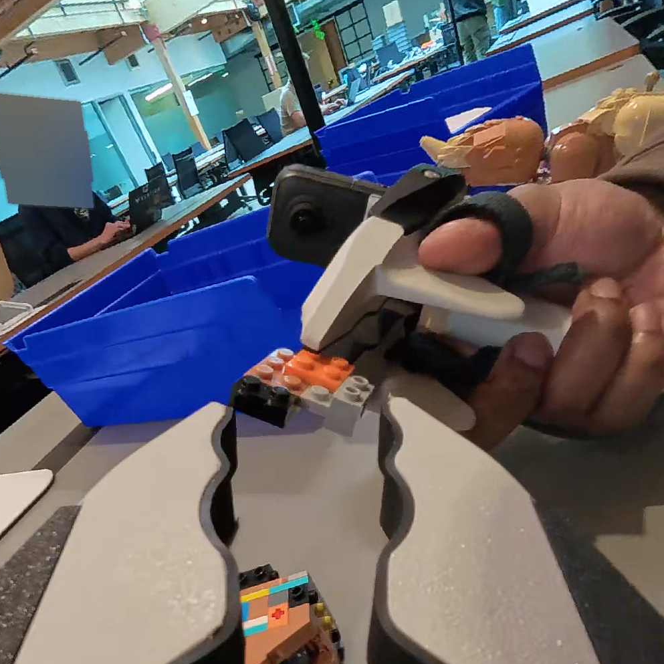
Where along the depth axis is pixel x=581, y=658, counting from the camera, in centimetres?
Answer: Maybe 6.1 cm.
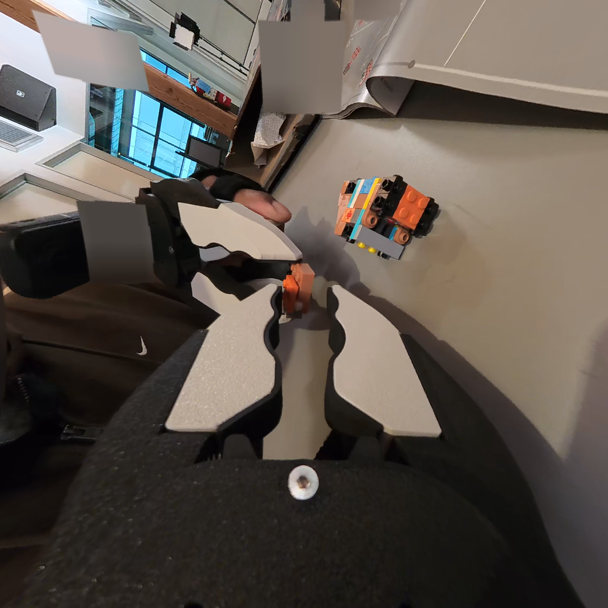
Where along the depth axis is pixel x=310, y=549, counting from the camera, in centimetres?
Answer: Maybe 4.2 cm.
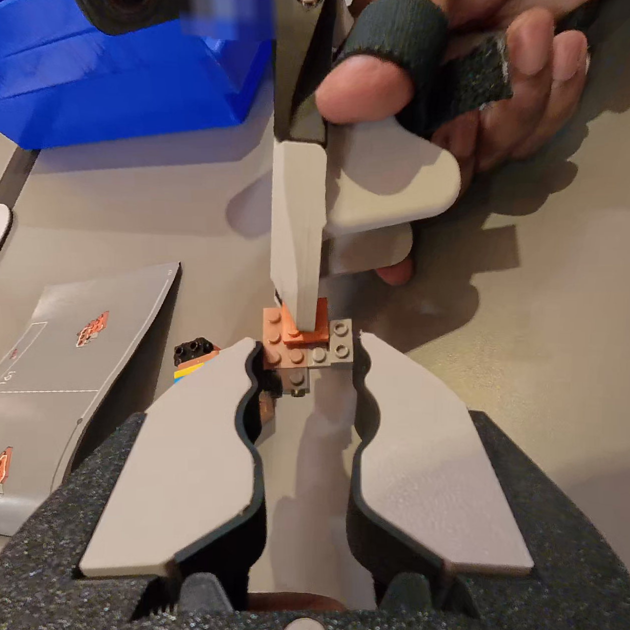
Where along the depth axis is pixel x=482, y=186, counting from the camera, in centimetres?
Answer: Maybe 20.5 cm.
